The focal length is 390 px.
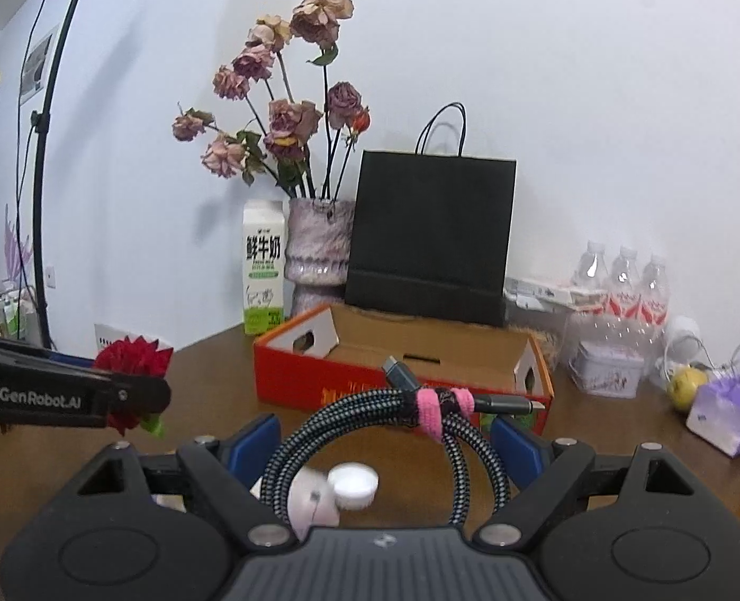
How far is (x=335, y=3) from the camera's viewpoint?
40.0 cm

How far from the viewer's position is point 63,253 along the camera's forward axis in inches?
44.84

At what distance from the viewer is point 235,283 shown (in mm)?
883

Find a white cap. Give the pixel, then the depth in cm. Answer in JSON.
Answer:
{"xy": [354, 485], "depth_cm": 29.1}

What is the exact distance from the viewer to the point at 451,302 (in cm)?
60.1

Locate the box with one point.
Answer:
(350, 384)

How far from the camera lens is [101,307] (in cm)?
109.4

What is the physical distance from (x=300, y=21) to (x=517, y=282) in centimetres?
48.9

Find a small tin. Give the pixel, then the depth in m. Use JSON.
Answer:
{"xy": [605, 376], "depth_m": 0.511}

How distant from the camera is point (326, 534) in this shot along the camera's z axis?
54 millimetres

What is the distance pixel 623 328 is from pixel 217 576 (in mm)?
697

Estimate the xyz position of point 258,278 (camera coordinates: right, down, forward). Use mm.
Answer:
(-192, -40, 661)

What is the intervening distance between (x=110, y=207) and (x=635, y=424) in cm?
137.3

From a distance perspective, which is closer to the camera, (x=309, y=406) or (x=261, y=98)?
(x=309, y=406)

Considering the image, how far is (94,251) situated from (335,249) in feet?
3.11

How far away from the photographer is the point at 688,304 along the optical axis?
1.826 feet

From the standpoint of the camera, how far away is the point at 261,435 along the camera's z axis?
0.375 feet

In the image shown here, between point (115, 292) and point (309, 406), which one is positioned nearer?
point (309, 406)

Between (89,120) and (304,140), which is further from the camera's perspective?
(89,120)

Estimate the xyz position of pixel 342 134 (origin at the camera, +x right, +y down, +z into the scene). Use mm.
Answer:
(-57, -327, 726)

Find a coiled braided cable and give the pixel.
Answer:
(386,421)
